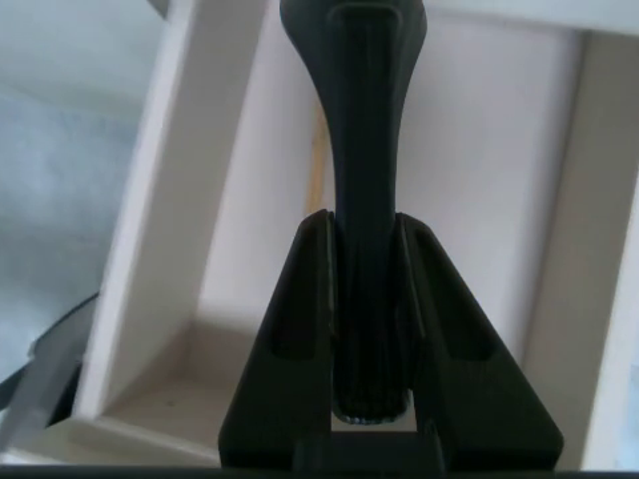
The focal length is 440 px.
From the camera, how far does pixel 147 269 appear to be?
33.1cm

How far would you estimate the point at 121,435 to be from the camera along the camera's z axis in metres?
0.308

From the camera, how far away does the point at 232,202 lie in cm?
44.9

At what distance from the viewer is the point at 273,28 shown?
0.444 meters

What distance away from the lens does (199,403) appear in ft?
1.267

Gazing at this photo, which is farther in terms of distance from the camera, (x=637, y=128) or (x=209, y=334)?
(x=209, y=334)

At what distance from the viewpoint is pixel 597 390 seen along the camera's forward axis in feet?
0.911

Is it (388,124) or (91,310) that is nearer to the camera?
(388,124)

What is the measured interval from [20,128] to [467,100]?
0.963m

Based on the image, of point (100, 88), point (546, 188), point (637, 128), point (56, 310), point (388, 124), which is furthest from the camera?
point (56, 310)

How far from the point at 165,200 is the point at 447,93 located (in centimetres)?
29.3

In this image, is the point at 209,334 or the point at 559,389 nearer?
the point at 559,389

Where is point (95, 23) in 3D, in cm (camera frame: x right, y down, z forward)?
(-20.1, -19.4, 39.2)

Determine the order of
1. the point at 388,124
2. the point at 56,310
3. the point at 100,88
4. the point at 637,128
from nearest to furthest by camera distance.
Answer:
the point at 388,124 → the point at 637,128 → the point at 100,88 → the point at 56,310

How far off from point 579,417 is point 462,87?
314 mm

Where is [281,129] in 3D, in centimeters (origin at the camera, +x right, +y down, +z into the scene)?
(-3.9, -11.3, 45.1)

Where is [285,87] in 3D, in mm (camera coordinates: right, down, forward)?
(-35, -158, 452)

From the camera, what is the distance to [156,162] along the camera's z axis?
31.6 cm

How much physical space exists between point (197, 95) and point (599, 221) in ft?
1.064

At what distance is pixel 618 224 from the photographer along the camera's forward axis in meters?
0.290

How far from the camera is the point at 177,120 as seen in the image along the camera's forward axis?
0.331 meters

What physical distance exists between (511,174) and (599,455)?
25.1 cm

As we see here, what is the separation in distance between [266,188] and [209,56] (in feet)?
0.451
